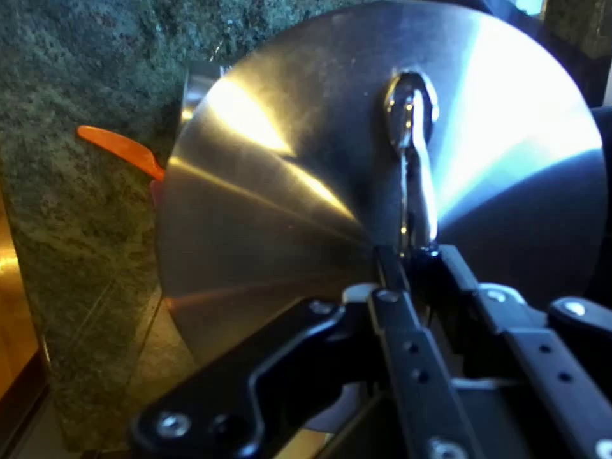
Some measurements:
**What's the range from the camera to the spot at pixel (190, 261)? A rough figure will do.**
184 millimeters

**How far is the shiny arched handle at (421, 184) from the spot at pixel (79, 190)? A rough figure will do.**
438 millimeters

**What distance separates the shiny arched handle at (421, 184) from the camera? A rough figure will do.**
157 millimeters

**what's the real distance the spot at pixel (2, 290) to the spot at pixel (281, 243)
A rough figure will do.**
1601 millimeters

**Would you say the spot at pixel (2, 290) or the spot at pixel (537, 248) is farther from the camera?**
the spot at pixel (2, 290)

